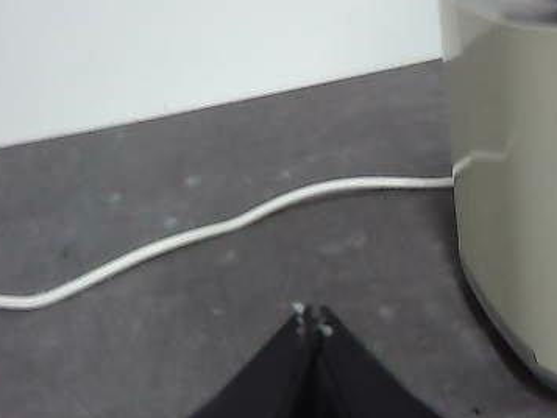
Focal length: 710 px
**Estimate the distance between the camera and the point at (311, 284). Tell me briefly.**
About 425mm from the camera.

**Estimate the distance between the camera and the point at (368, 393). Tell me briefly.**
About 96mm from the camera.

**Estimate the distance between the camera and the point at (412, 58). Tell me briefly.**
About 793mm from the camera.

**Estimate the distance between the camera and the point at (236, 78). Tell me briefly.**
About 773mm from the camera.

